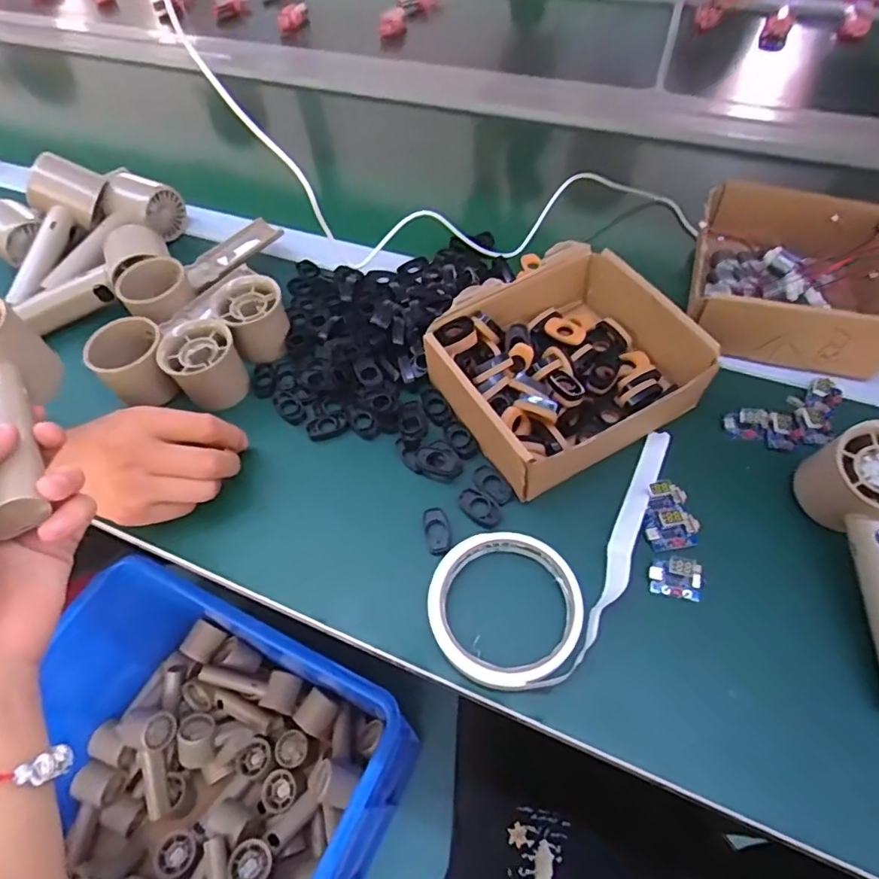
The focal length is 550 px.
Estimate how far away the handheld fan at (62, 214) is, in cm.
52.9
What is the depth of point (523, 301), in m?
0.39
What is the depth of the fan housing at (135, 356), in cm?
44.0
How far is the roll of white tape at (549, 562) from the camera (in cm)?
35.9
